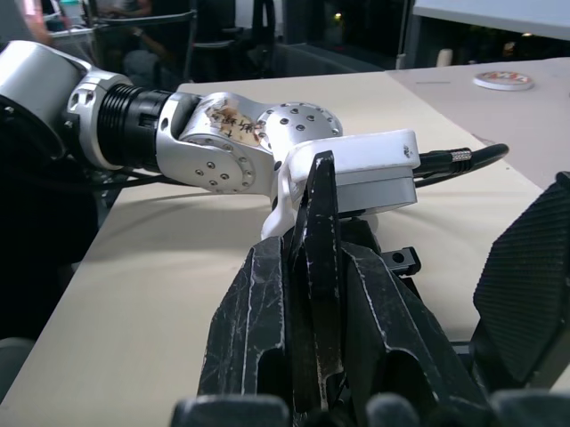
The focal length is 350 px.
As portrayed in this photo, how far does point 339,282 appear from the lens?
0.076 m

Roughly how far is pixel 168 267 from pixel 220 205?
0.259 feet

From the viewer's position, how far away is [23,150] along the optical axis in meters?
0.219

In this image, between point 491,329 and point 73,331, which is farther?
point 73,331

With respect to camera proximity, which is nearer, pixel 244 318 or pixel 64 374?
pixel 244 318

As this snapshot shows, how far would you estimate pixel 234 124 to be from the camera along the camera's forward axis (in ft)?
0.706

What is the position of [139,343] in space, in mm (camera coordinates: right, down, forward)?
(-82, 73, 197)

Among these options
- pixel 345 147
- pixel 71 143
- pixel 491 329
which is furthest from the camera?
pixel 71 143

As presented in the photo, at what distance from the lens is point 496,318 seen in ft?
0.281

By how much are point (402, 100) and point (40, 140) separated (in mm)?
463

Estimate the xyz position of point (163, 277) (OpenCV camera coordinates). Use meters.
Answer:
(-0.083, 0.044, 0.240)

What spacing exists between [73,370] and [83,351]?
1.1 centimetres

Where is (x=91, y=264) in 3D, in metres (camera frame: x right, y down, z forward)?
(-0.141, 0.037, 0.253)

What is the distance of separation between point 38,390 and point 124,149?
14.3 cm

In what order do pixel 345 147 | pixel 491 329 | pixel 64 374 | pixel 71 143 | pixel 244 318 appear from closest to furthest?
pixel 244 318, pixel 491 329, pixel 345 147, pixel 64 374, pixel 71 143

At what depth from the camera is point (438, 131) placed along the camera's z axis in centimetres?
42.2

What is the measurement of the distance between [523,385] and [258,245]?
0.068 m

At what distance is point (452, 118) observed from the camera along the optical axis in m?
0.455

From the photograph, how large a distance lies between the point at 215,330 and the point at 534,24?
116.0cm

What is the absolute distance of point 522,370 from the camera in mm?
78

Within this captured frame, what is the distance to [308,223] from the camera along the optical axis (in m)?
0.080

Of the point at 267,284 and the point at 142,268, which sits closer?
the point at 267,284

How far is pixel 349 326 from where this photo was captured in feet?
0.247
